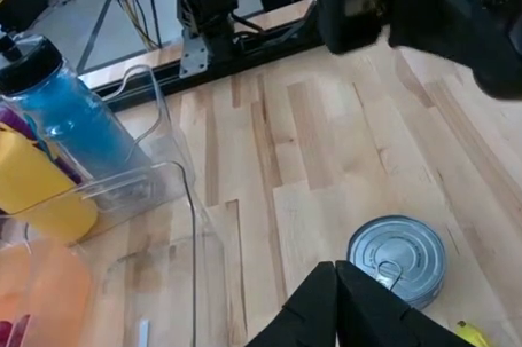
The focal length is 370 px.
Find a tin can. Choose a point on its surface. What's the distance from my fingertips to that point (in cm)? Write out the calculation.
Where the fingertips would meet: at (336, 274), depth ≈ 11.0 cm
Tin can: at (396, 251), depth ≈ 32.8 cm
Ahead = object depth - fingertip depth = 32.8 - 11.0 = 21.8 cm
Right of the fingertips ≈ 7.3 cm
Down from the fingertips ≈ 1.8 cm
Distance = √(ahead² + right² + down²) = √(21.8² + 7.3² + 1.8²) = 23.1 cm
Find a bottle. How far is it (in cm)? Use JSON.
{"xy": [6, 171], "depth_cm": 38.0}
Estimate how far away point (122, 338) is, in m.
0.374
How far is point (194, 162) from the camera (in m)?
0.513
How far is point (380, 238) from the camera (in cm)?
33.9
